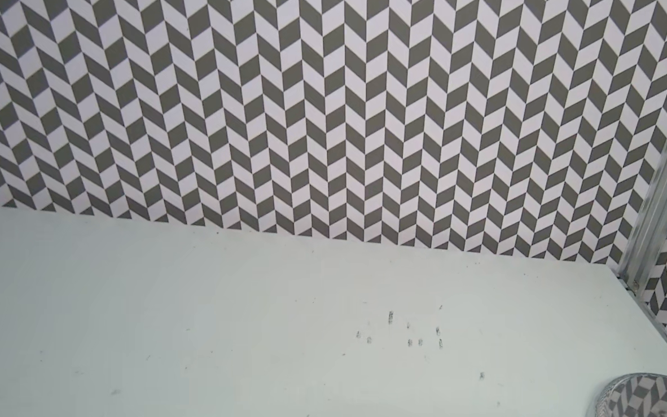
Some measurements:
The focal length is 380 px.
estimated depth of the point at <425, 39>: 46.2 centimetres
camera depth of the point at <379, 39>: 47.2 centimetres
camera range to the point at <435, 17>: 45.3 centimetres
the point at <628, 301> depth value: 41.1 centimetres
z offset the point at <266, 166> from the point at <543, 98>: 9.5 centimetres
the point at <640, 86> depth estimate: 42.9 centimetres
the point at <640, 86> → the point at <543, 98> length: 12.1 centimetres
